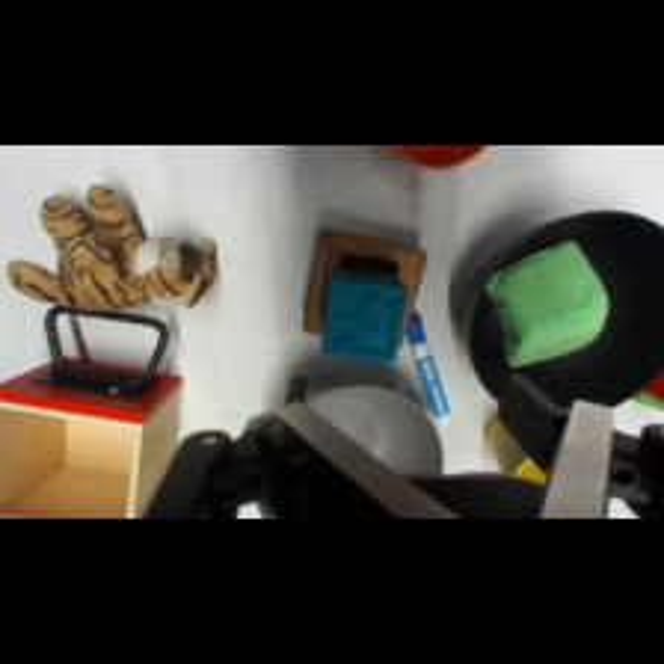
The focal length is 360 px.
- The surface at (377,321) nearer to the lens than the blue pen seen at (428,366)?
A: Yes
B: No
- A
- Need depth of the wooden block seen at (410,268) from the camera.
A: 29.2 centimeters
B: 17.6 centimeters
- A
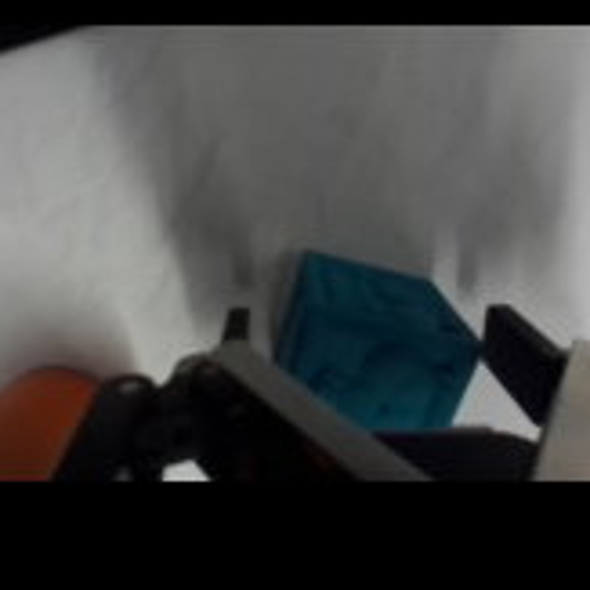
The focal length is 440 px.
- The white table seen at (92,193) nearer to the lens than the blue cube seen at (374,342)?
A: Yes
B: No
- B
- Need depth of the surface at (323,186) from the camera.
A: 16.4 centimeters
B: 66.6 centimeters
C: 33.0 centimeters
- A
